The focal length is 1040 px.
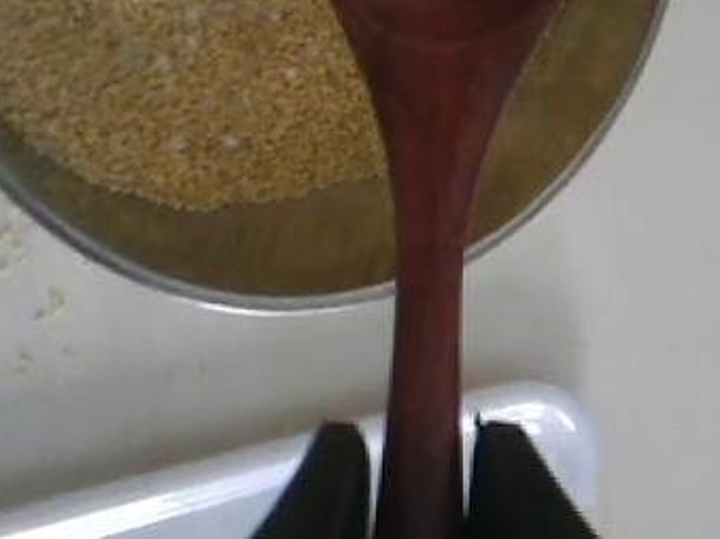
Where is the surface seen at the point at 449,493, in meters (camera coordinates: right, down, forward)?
(0.009, 0.021, 0.101)

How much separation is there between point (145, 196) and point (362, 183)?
46mm

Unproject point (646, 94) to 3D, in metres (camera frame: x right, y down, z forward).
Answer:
(0.080, -0.049, 0.287)

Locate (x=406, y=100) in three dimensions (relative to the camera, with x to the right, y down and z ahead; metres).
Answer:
(0.005, -0.019, 0.117)

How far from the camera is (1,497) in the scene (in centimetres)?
25.4

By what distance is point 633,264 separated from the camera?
1.007ft

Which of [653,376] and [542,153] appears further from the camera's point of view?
[653,376]

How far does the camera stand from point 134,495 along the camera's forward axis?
260 millimetres

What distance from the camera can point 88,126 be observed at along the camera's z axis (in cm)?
18.9

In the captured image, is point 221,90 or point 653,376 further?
point 653,376

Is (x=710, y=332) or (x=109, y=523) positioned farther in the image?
(x=710, y=332)

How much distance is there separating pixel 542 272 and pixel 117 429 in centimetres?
12.1

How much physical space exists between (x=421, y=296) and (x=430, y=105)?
0.022 metres

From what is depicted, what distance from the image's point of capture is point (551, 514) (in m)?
0.095

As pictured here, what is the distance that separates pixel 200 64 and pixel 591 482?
0.625 ft

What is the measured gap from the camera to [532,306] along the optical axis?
298 millimetres

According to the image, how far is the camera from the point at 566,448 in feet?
1.032

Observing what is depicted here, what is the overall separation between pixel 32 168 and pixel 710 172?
20.6 centimetres

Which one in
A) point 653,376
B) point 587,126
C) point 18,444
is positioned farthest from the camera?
point 653,376

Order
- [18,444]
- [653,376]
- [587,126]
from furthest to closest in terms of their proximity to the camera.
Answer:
1. [653,376]
2. [18,444]
3. [587,126]

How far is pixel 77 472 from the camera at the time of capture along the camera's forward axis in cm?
25.9

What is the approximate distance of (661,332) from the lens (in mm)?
321
